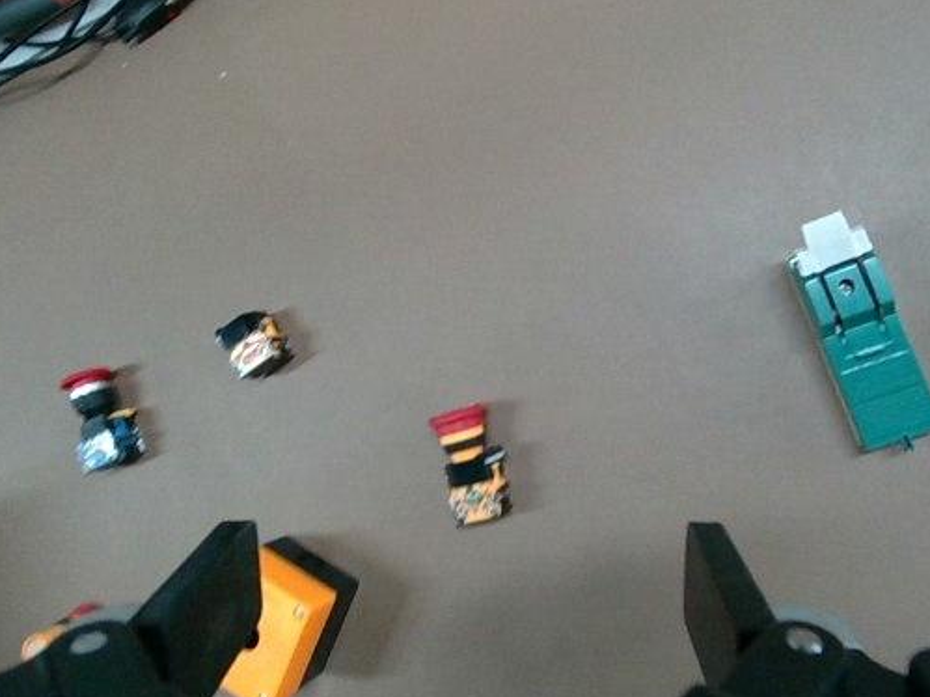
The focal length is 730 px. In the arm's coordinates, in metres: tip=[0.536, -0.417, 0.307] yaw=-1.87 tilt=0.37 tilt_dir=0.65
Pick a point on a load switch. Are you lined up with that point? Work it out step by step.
Load switch: pixel (865, 334)
Spot straight below the gripper: (666, 452)
Error right in the image: about 0.118 m
Error up in the image: about 0.069 m
Image right, in the arm's axes = (cos(yaw), sin(yaw)) = (cos(-1.87), sin(-1.87)) = (-0.295, -0.956)
Image up, in the arm's axes = (-sin(yaw), cos(yaw)) = (0.956, -0.295)
Move = error right * image right + error up * image up = 0.118 * (-0.295, -0.956) + 0.069 * (0.956, -0.295) = (0.031, -0.133) m
New position = tip + move = (0.536, -0.417) + (0.031, -0.133) = (0.567, -0.550) m
Distance to move = sqrt(0.031^2 + (-0.133)^2) = 0.137 m
Lined up (within 0.02 m)? 0.137 >= 0.02, so no
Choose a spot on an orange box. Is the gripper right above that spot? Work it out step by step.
Orange box: pixel (284, 621)
Spot straight below the gripper: (666, 452)
Error right in the image: about -0.238 m
Error up in the image: about -0.105 m
Image right, in the arm's axes = (cos(yaw), sin(yaw)) = (cos(-1.87), sin(-1.87)) = (-0.295, -0.956)
Image up, in the arm's axes = (-sin(yaw), cos(yaw)) = (0.956, -0.295)
Move = error right * image right + error up * image up = -0.238 * (-0.295, -0.956) + (-0.105) * (0.956, -0.295) = (-0.030, 0.259) m
New position = tip + move = (0.536, -0.417) + (-0.030, 0.259) = (0.506, -0.158) m
Distance to move = sqrt((-0.030)^2 + 0.259^2) = 0.261 m
Lined up (within 0.02 m)? 0.261 >= 0.02, so no
